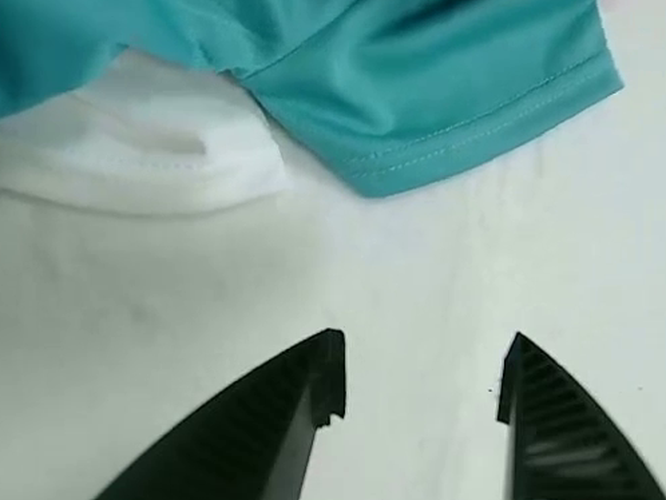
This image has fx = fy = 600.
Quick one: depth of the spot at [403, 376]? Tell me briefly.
The z-distance from the camera to the spot at [403, 376] is 19.4 cm.
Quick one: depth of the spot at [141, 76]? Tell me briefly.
The z-distance from the camera to the spot at [141, 76] is 18.4 cm.
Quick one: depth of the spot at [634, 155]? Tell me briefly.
The z-distance from the camera to the spot at [634, 155] is 21.6 cm.
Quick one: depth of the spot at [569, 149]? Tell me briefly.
The z-distance from the camera to the spot at [569, 149] is 21.3 cm.
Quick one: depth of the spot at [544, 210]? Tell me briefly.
The z-distance from the camera to the spot at [544, 210] is 20.9 cm.
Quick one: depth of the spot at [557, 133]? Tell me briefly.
The z-distance from the camera to the spot at [557, 133] is 21.3 cm.
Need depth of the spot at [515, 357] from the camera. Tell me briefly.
The camera is separated from the spot at [515, 357] by 12.0 cm.
